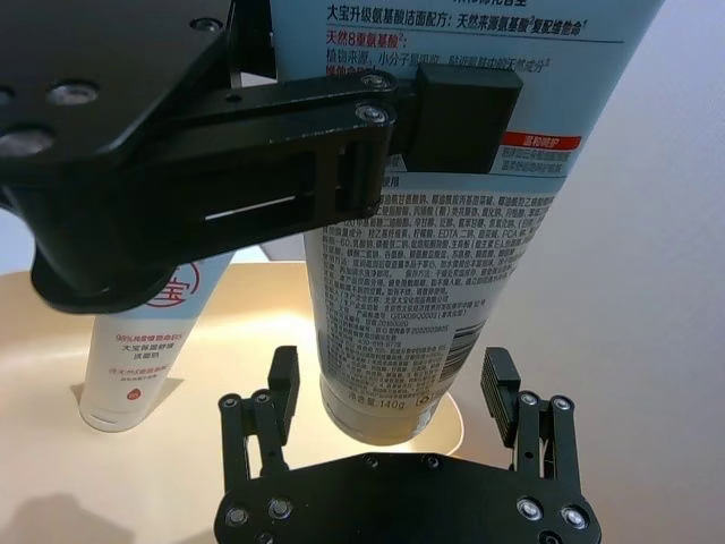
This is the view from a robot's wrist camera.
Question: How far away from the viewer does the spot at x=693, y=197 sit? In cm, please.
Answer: 29.9

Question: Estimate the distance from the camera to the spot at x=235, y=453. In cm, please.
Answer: 13.1

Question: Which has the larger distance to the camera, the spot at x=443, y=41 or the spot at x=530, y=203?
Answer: spot at x=530, y=203

